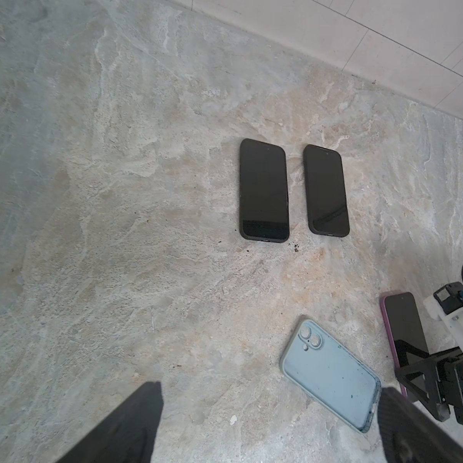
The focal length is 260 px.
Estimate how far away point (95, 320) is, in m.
0.264
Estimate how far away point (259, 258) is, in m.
0.357
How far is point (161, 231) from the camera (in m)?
0.315
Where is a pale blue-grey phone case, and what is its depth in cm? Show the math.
Position in the image: (320, 365)
Edge pixels: (315, 399), (352, 355)
Size in the image = √((352 − 315)² + (399 − 355)²) = 57 px
True size ≈ 7.7 cm
Depth = focal length × true size / size in the image = 260 × 7.7 / 57 = 35.1 cm
